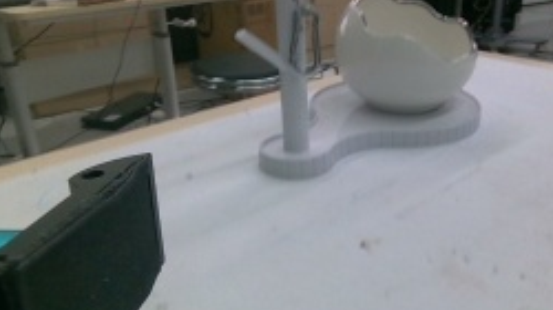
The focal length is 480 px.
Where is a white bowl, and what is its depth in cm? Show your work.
Location: (403, 47)
Opposite edges: (338, 26), (462, 85)
Size in the image = sqrt((462 - 338)^2 + (85 - 26)^2) = 137 px
Actual size ≈ 12.3 cm
Distance from the camera = focal length * actual size / size in the image = 480 * 12.3 / 137 = 43.1 cm
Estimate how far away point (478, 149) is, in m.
0.406
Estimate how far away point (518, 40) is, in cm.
375.0
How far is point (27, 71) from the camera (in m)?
1.672
